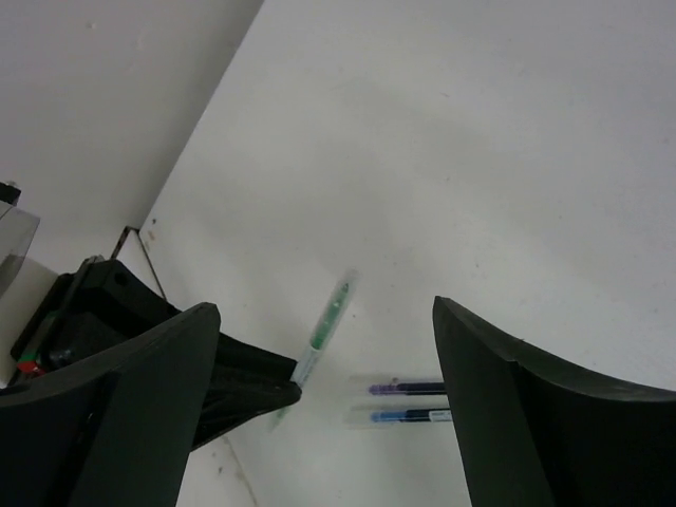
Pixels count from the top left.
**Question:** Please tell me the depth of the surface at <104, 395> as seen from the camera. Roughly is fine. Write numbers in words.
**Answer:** Eight centimetres.

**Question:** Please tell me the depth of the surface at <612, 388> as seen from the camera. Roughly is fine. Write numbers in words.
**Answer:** Seven centimetres.

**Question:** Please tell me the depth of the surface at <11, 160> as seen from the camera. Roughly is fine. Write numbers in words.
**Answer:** Fifty-nine centimetres.

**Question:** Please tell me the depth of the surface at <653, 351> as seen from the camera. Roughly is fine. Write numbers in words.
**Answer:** Twenty-four centimetres.

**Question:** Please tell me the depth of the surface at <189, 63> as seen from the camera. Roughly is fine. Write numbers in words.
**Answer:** Sixty-five centimetres.

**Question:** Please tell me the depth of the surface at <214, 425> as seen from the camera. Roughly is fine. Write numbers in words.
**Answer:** Twenty-three centimetres.

